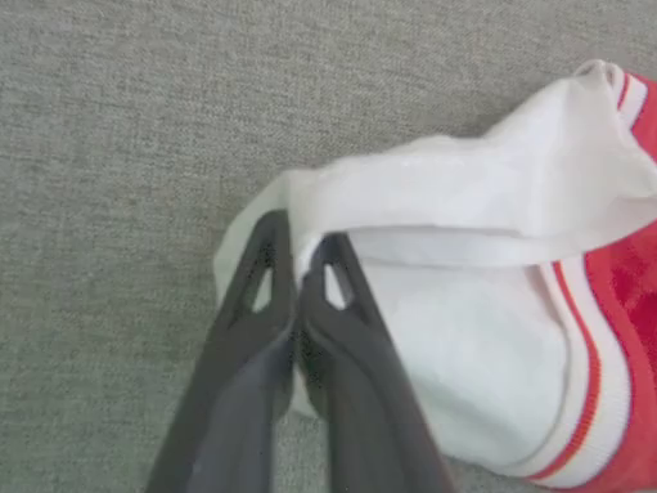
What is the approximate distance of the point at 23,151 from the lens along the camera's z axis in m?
0.13

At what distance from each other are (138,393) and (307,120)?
78 millimetres

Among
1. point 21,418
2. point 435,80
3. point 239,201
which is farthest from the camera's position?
point 435,80

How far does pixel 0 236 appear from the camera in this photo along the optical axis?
130 mm

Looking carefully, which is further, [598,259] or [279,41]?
[598,259]

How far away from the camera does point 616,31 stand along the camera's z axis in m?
0.21

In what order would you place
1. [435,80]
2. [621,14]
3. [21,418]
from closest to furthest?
[21,418] → [435,80] → [621,14]

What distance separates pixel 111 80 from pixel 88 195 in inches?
1.10

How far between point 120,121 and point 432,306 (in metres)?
0.08

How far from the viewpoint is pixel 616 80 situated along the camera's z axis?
0.639ft

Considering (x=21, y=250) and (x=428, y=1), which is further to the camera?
(x=428, y=1)

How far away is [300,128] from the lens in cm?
16.0

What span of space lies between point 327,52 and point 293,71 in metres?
0.01

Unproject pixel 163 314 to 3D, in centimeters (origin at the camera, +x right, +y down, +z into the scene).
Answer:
(-3.8, 1.5, 14.3)

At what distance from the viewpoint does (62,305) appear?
13.4 cm

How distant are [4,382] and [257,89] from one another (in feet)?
0.29

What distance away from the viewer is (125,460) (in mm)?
138

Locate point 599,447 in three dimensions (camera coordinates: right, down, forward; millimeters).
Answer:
(68, 50, 170)

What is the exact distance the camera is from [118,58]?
0.14m

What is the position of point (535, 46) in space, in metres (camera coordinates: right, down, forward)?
(0.064, -0.062, 0.197)

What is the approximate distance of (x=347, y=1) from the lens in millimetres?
171

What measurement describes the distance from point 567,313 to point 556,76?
78 millimetres

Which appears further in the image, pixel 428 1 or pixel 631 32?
pixel 631 32
